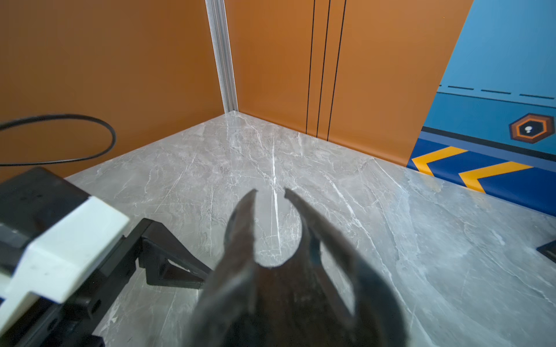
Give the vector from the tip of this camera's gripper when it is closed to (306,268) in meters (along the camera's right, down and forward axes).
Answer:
(0.045, 0.072, 0.163)

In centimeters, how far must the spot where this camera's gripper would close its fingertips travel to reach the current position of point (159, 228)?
12.9

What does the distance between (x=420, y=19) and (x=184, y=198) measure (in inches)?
20.34

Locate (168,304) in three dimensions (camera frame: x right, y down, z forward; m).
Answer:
(-0.124, 0.150, 0.233)

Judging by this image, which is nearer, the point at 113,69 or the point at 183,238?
the point at 183,238

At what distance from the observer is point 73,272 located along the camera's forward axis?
0.078 m

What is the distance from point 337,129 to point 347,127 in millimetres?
31

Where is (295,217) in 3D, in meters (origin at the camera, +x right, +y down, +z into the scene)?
(0.039, 0.075, 0.328)

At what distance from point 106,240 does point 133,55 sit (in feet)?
1.917

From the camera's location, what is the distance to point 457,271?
24.9 centimetres

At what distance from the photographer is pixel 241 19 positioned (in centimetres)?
57.9

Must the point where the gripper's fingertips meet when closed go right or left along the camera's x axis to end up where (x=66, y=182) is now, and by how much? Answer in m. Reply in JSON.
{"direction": "left", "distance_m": 0.097}

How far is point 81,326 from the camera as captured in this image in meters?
0.128

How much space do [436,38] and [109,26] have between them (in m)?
0.677

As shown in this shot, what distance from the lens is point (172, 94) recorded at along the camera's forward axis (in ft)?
1.985

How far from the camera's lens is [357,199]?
1.158 feet

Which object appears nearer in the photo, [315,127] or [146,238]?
[146,238]

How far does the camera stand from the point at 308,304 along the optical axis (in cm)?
9.0

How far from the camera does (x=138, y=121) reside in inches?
22.04

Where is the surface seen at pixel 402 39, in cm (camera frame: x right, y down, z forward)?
(24.4, -22.7, 36.3)

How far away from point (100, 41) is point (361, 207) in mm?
656

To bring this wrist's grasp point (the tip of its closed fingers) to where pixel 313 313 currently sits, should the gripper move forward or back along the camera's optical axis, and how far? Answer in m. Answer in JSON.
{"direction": "back", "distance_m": 0.018}

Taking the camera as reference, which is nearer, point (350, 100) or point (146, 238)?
point (146, 238)

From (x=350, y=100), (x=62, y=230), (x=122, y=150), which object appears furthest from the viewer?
(x=122, y=150)

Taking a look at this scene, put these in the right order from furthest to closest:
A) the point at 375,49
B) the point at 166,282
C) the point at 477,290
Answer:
the point at 375,49
the point at 477,290
the point at 166,282

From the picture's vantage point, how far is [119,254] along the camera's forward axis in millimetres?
147

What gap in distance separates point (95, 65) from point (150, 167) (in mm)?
255
